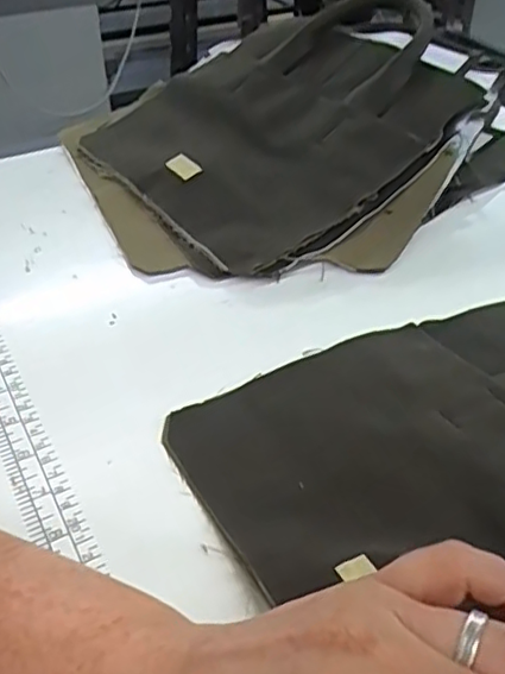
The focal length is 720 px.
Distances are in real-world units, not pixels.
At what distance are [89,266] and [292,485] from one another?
0.707 ft

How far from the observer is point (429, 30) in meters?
0.528

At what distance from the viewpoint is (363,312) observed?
0.437 meters

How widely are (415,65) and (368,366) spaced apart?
0.870 ft

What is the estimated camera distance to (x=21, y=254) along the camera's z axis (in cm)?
46.7

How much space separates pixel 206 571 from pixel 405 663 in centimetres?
13.1

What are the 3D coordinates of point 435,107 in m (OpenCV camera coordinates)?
(0.124, -0.156, 0.491)

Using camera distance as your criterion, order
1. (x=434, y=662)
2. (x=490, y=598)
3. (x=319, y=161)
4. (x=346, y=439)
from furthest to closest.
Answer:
(x=319, y=161) > (x=346, y=439) > (x=490, y=598) > (x=434, y=662)

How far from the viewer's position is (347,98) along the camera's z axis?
1.732 ft

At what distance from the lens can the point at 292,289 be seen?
1.452 feet

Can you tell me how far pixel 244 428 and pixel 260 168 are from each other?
0.227 meters

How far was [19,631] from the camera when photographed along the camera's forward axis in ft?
0.673

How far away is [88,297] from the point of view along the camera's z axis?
44.3cm

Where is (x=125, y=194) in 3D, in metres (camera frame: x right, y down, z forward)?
(-0.092, -0.103, 0.523)

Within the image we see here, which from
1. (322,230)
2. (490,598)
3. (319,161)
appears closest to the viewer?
(490,598)

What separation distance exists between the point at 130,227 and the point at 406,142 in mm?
195

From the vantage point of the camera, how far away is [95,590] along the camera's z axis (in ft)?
0.735

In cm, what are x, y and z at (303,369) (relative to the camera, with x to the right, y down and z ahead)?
(2.7, 1.7, 37.2)

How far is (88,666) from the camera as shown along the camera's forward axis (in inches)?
7.88

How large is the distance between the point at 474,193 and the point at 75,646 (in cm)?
43.0

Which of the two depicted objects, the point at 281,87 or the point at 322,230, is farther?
the point at 281,87

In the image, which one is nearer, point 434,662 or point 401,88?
point 434,662

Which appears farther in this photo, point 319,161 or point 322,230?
point 319,161
